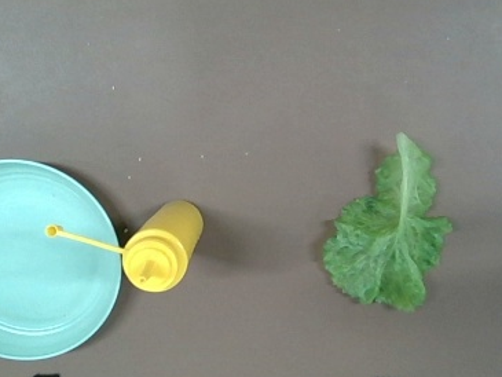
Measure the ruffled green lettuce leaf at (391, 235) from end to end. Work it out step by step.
True size ≈ 15.7 cm
Endpoints: (360, 302), (429, 155)
Apparent size = √((429 − 360)² + (302 − 155)²) = 162 px
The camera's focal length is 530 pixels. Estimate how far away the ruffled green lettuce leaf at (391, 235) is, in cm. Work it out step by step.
Depth = focal length × true size ÷ apparent size = 530 × 15.7 ÷ 162 = 51.4 cm
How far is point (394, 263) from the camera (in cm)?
51.4
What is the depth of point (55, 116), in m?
0.511
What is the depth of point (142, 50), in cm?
50.1
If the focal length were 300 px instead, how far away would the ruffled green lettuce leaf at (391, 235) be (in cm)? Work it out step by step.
Depth = focal length × true size ÷ apparent size = 300 × 15.7 ÷ 162 = 29.1 cm
